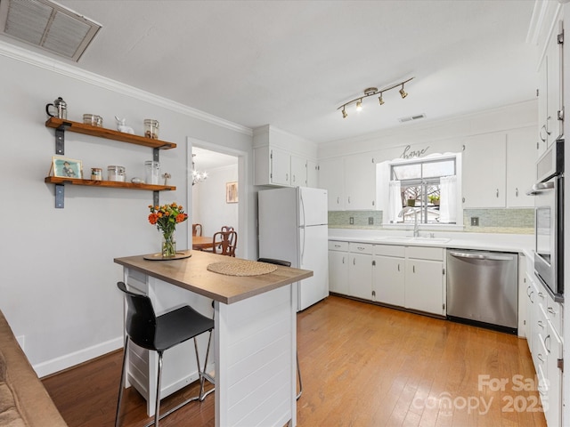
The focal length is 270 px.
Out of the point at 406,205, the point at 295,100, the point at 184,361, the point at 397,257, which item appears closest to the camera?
the point at 184,361

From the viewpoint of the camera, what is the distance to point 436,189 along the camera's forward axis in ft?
12.5

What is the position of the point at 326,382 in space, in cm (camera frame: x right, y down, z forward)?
(31, 127, 201)

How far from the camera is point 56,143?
2148 mm

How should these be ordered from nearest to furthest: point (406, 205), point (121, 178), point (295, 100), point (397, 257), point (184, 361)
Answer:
point (184, 361), point (121, 178), point (295, 100), point (397, 257), point (406, 205)

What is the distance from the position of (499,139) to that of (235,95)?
305 cm

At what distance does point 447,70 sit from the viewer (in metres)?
2.30

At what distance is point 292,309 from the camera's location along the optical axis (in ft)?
5.21

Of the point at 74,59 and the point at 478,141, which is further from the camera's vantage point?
the point at 478,141

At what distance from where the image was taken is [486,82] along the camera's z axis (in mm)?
2523

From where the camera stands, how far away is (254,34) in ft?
6.00

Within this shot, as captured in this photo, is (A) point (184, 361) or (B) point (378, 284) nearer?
(A) point (184, 361)

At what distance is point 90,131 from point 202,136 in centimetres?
122

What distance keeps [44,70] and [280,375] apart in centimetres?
281

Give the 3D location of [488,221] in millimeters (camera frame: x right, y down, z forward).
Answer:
(2517, 105, 3318)

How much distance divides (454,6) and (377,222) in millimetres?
2980

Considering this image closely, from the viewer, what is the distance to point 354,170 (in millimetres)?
4234

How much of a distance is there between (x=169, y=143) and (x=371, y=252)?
9.08 feet

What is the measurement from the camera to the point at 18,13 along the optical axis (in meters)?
1.60

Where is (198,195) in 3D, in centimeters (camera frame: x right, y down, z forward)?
(-252, -53, 779)

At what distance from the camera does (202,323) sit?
1.59m

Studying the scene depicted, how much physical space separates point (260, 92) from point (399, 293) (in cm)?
288

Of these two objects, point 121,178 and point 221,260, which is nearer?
point 221,260
